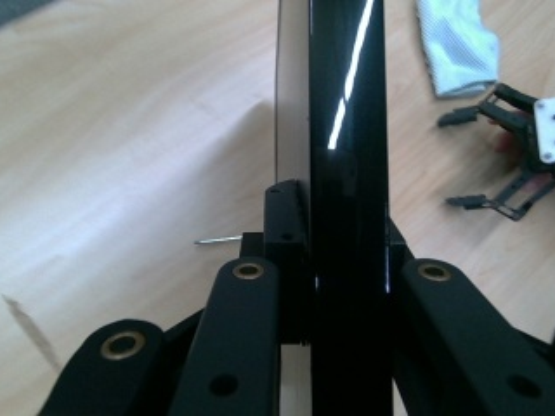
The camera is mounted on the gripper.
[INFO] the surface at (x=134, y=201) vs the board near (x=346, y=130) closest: the board near (x=346, y=130)
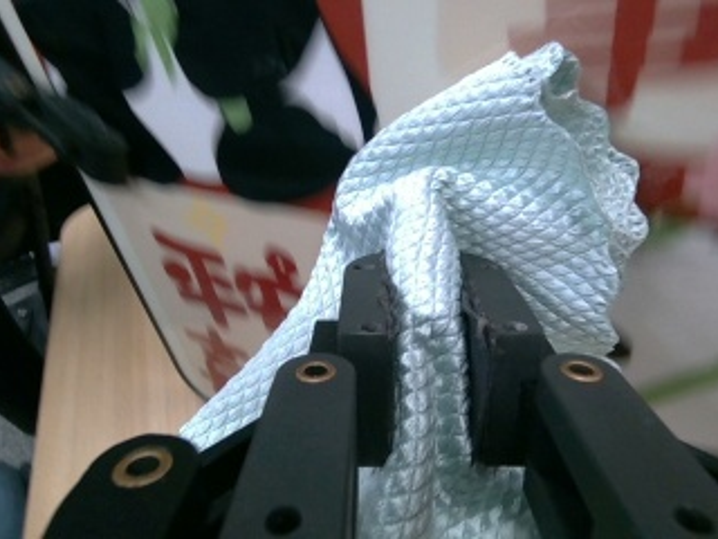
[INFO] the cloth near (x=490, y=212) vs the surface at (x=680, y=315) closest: the cloth near (x=490, y=212)
